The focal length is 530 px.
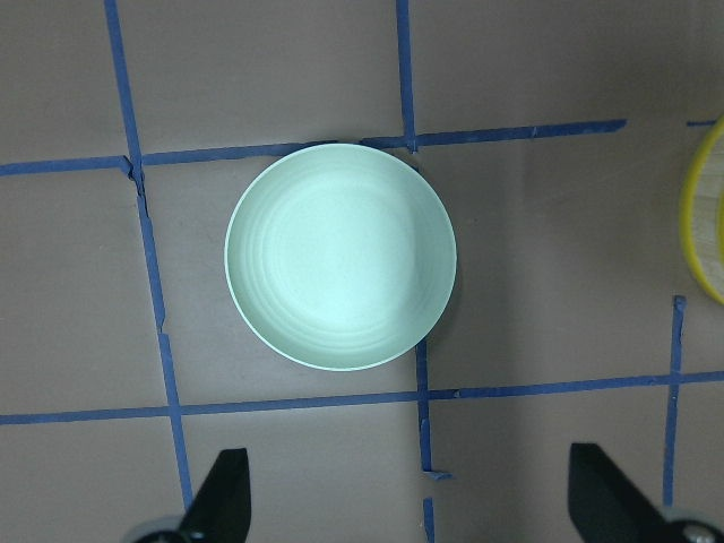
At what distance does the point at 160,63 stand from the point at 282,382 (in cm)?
30.8

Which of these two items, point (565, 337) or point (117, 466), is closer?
point (565, 337)

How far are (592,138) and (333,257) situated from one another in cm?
24.8

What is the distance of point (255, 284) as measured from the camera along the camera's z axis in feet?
1.574

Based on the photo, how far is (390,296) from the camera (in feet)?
1.615

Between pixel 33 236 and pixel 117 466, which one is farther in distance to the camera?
pixel 117 466

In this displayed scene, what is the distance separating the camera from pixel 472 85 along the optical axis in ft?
1.449

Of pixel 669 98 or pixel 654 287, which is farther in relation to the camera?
pixel 654 287

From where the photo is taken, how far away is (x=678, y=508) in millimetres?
556

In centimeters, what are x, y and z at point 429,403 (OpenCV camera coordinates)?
(5.8, 13.0, 52.6)

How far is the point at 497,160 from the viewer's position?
0.459m

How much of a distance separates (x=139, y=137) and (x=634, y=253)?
452mm

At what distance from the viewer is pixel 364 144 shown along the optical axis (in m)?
0.458

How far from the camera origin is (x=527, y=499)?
1.825ft

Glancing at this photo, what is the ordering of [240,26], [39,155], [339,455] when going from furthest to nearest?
[339,455] → [39,155] → [240,26]

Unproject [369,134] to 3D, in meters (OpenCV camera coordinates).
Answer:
(-0.001, -0.120, 0.454)

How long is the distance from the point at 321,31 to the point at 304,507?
466mm

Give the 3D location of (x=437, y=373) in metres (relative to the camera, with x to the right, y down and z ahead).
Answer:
(0.065, 0.099, 0.518)

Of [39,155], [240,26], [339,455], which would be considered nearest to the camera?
[240,26]

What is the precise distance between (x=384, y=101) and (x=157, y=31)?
19.5cm

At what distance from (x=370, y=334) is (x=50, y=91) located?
349mm

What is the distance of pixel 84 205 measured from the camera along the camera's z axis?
18.64 inches

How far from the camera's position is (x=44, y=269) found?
491 mm
